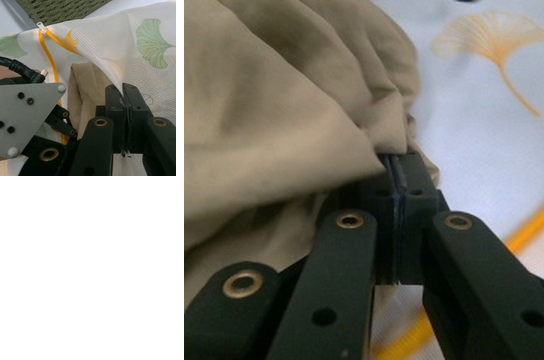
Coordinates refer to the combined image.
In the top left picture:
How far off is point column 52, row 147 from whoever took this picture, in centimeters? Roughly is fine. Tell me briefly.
The camera sees point column 52, row 147 at a depth of 6cm.
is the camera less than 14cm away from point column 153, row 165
yep
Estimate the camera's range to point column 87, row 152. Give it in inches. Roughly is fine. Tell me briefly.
Point column 87, row 152 lies at roughly 2in from the camera.
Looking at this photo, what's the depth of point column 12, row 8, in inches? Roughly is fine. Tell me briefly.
The estimated depth of point column 12, row 8 from the camera is 15in.
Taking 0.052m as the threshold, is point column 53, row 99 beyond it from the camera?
yep
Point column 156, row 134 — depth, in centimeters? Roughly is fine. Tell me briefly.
Seen from the camera, point column 156, row 134 lies at a depth of 6cm.
